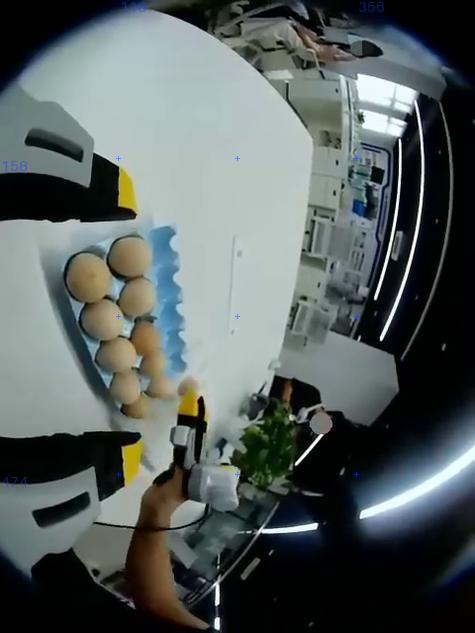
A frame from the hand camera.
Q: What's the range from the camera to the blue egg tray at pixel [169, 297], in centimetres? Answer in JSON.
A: {"estimate_cm": 27}
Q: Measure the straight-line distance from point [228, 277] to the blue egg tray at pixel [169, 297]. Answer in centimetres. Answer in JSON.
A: {"estimate_cm": 19}
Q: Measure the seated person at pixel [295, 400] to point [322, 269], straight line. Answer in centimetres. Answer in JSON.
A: {"estimate_cm": 165}
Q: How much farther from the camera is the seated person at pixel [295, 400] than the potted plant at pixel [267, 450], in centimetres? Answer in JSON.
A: {"estimate_cm": 79}
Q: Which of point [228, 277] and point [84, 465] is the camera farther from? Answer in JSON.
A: {"estimate": "point [228, 277]"}
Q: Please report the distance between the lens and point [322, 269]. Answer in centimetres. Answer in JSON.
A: {"estimate_cm": 235}
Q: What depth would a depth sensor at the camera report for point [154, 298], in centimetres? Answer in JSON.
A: {"estimate_cm": 21}
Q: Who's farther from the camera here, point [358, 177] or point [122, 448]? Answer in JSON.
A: {"estimate": "point [358, 177]"}
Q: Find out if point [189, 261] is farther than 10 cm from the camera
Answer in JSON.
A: {"estimate": true}
